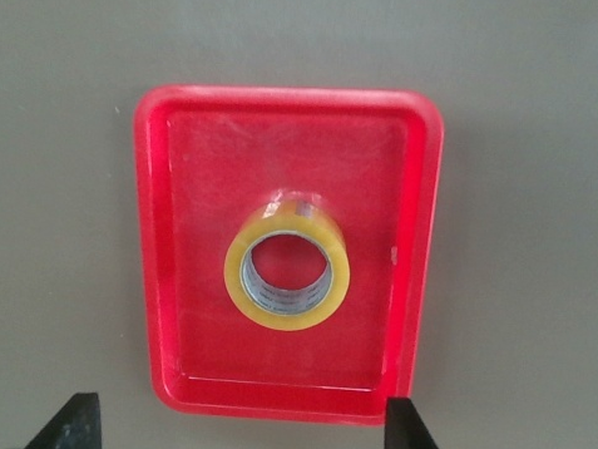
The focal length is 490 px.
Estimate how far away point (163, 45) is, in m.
0.428
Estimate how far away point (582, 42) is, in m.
0.400
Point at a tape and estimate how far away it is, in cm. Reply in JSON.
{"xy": [238, 274], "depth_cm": 43.5}
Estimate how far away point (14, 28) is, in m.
0.433
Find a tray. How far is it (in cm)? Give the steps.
Position in the image: (201, 154)
Edge pixels: (280, 419), (290, 89)
Size in pixels = √((290 − 280)² + (419 − 89)²) = 330 px
Actual size ≈ 33.0 cm
Distance from the camera = focal length × actual size ÷ size in pixels = 490 × 33.0 ÷ 330 = 49.0 cm
